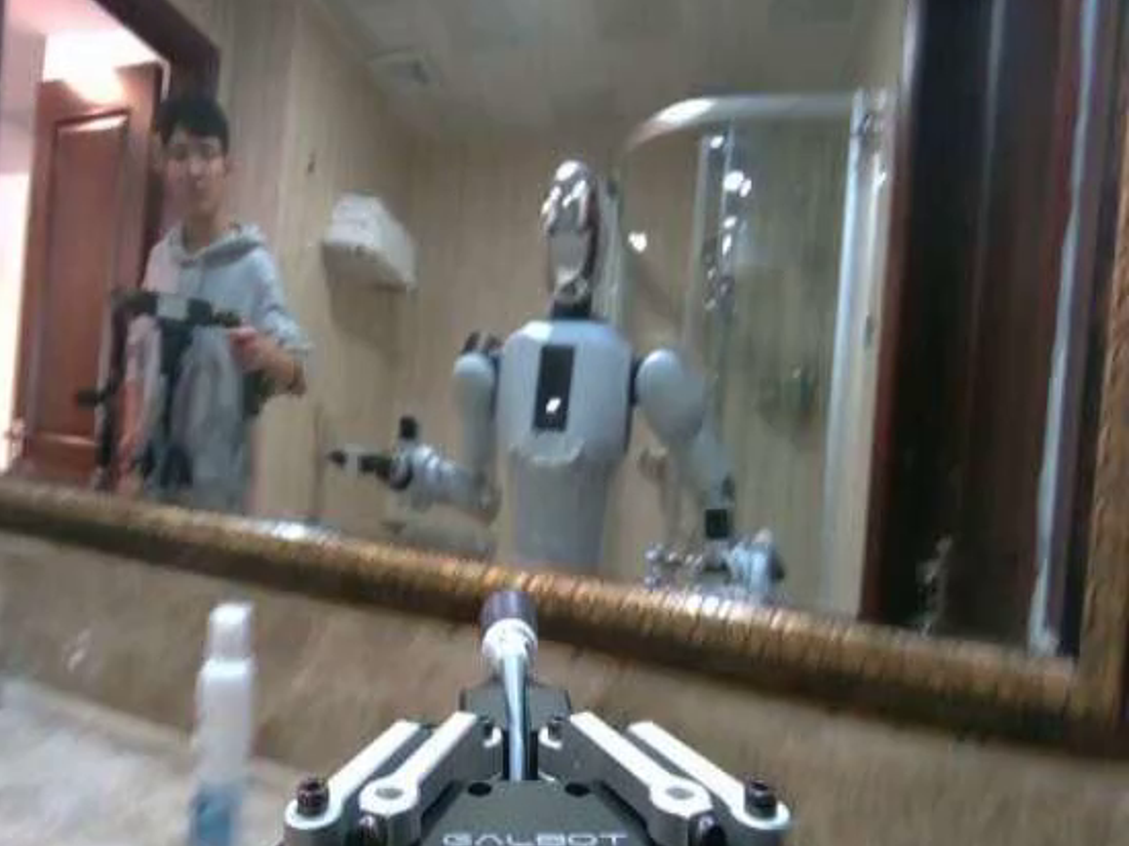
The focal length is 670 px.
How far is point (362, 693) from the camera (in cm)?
61.5
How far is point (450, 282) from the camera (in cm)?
314.2
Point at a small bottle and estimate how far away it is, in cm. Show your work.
Location: (222, 701)
Edge pixels: (196, 728), (249, 730)
Span in the image = √((249 - 196)² + (730 - 728)²) = 53 px
Real span ≈ 3.7 cm
Distance = focal length · real span / span in the image = 670 · 3.7 / 53 = 46.8 cm
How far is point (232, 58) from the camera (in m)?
2.461
